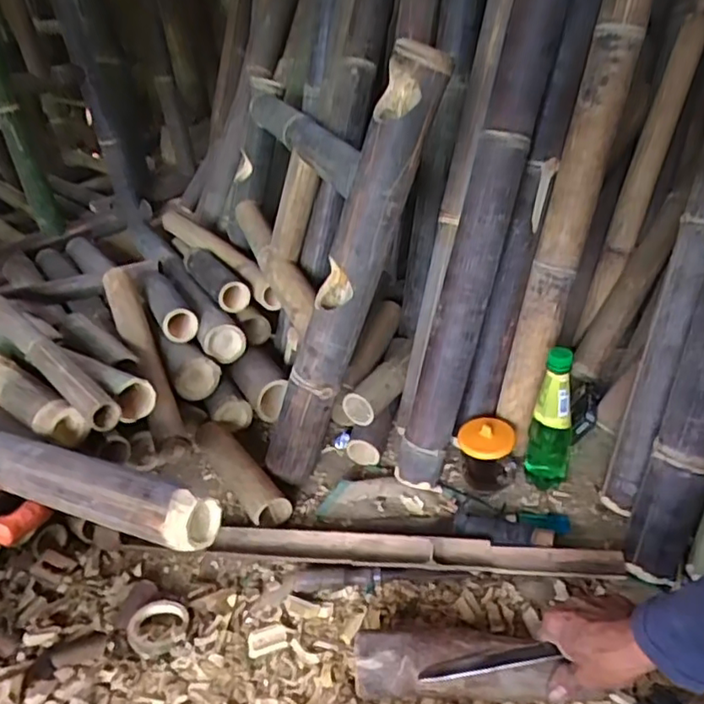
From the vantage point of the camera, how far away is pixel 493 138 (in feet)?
2.51

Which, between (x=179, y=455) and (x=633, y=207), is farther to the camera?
(x=633, y=207)

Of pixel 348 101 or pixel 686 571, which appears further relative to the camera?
pixel 348 101

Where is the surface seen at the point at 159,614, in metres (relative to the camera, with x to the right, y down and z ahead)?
(-0.242, 0.330, 0.783)

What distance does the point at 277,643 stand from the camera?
2.363ft

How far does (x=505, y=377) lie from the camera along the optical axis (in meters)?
0.88

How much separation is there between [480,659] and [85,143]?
7.858 feet

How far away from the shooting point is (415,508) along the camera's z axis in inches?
34.30

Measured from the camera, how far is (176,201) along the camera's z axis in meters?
2.07

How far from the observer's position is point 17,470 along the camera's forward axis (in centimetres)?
72.4

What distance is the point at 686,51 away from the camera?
3.461ft

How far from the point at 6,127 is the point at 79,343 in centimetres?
96.1

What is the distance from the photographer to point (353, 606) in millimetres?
756

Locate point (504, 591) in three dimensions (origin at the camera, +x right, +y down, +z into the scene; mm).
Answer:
(183, 287, 746)

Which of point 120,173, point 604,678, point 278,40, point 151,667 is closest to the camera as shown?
point 604,678

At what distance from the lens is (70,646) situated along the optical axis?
75.5cm

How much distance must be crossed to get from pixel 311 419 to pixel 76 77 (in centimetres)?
136.4

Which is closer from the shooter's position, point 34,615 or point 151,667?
point 151,667

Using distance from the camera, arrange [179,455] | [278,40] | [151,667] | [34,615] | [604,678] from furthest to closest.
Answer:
[278,40] → [179,455] → [34,615] → [151,667] → [604,678]

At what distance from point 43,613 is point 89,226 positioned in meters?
1.28

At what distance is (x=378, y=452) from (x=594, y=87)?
1.886ft

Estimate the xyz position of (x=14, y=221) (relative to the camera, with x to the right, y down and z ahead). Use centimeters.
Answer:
(-109.0, -42.2, 200.9)

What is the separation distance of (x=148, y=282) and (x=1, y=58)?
875 millimetres
